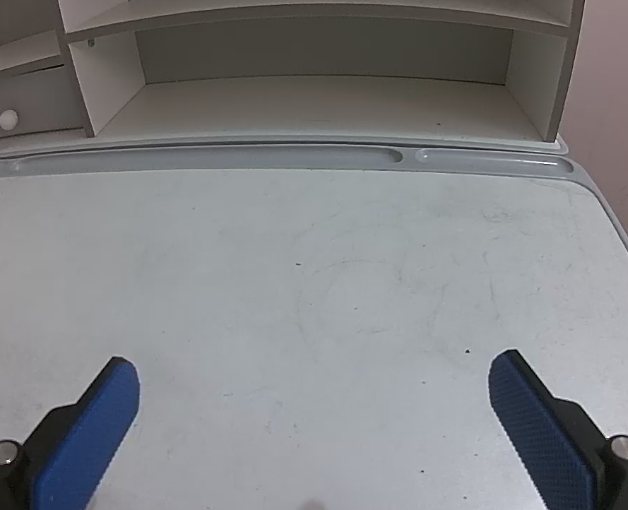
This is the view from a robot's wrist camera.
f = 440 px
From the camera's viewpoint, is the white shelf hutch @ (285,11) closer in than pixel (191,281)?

No.

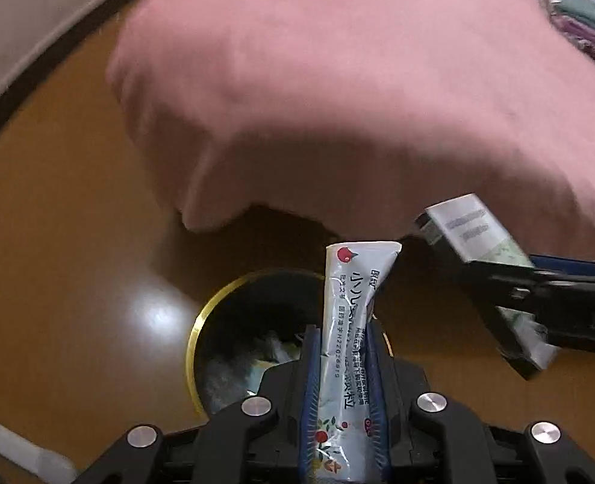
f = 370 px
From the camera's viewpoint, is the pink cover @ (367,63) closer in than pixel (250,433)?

No.

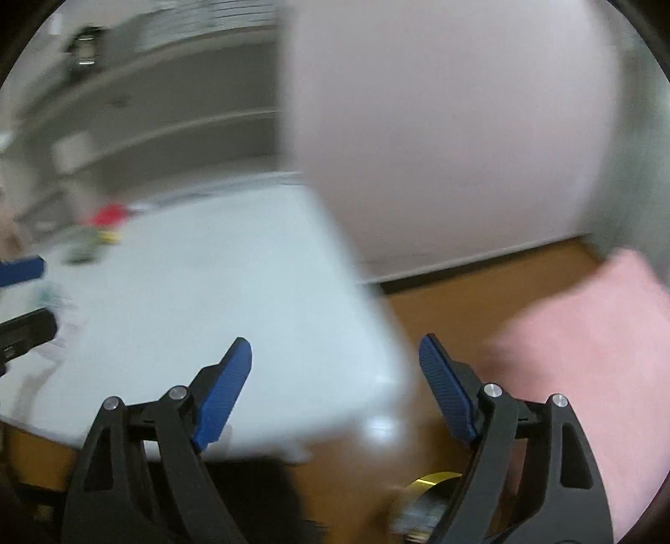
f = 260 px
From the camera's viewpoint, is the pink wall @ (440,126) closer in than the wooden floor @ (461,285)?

Yes.

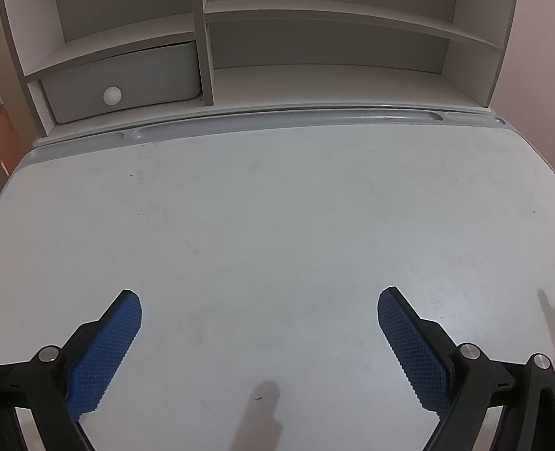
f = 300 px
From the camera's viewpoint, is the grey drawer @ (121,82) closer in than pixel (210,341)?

No.

